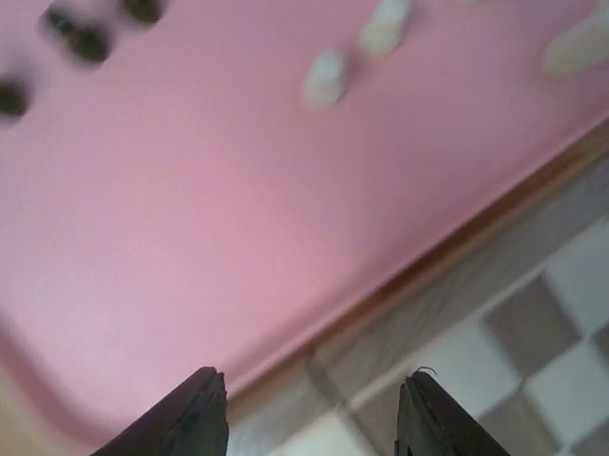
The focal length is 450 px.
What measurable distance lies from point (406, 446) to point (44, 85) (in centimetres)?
18.1

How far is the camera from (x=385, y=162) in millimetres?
180

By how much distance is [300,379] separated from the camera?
0.159 metres

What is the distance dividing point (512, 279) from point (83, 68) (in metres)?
0.183

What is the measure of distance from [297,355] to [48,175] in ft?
0.397

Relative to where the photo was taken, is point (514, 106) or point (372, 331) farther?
point (514, 106)

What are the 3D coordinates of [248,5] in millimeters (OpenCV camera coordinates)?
(-22, -88, 178)

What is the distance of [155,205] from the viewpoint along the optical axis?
179 mm

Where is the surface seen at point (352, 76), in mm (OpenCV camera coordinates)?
(19, -61, 179)

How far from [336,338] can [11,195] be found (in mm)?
139

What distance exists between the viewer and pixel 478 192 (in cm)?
17.8

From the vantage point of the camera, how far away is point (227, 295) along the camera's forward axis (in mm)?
180

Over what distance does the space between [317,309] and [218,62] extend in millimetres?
106

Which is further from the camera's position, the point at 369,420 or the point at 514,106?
the point at 514,106

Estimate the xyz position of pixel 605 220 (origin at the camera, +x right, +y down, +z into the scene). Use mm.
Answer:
(111, -3, 161)

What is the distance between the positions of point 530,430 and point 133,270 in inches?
6.49

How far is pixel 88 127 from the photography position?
17.7cm

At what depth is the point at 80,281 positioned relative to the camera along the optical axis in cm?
17.9

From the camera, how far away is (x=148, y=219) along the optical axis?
0.179 meters

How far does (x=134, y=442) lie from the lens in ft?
0.193
